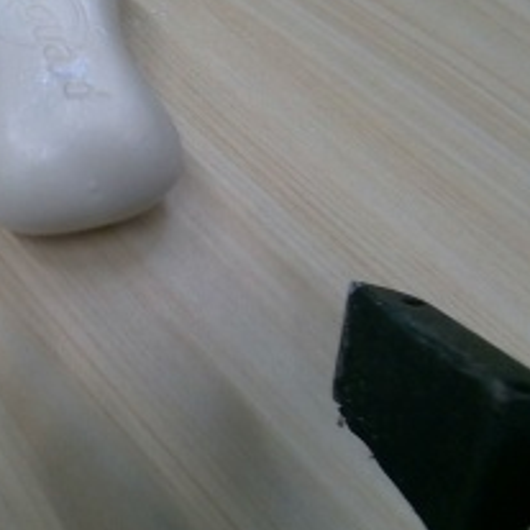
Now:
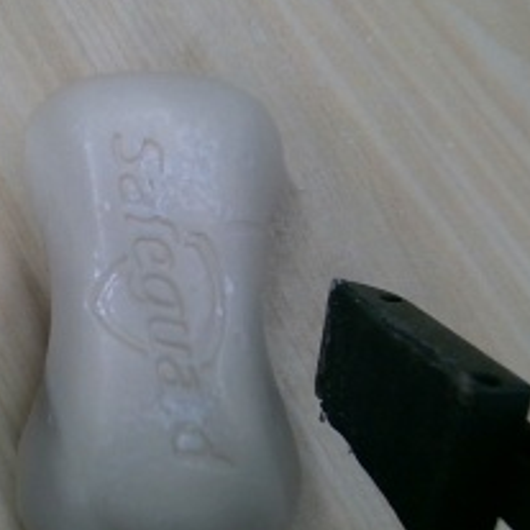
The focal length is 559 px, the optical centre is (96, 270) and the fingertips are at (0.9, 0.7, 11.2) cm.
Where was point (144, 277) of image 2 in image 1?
[27, 8]
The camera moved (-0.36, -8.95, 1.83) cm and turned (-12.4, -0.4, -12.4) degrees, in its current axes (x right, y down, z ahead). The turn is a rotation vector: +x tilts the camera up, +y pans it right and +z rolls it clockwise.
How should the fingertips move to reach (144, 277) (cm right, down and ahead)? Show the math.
Match in image 1: (27, 8)
Lens distortion: small
With the camera's turn undone = (27, 8) rotated by (12.4, 0.4, 12.4) degrees = (102, -168)
Disparity in y = -168 - 277 = -445 px
Pixels from centre = -168 - 270 = -438 px
Depth = (focal length · move down - pixels from centre · move ahead) / disparity = (559 · (-8.95) - (-438) · 1.83) / (-445) = (-5003.05 - (-801.54)) / (-445) = -4201.51 / (-445) = 9.4 cm
Right of the camera = (x - centre x) · depth / focal length = (144 - 96) · 9.4 / 559 = 0.8 cm
Down from the camera = (y - centre y) · depth / focal length = (277 - 270) · 9.4 / 559 = 0.1 cm
From the fingertips = (right, down, depth) - fingertips = (0.8, 0.1, 9.4) - (0.9, 0.7, 11.2) = (-0.1, -0.6, -1.8) cm
Is that point where the fingertips would close? maybe
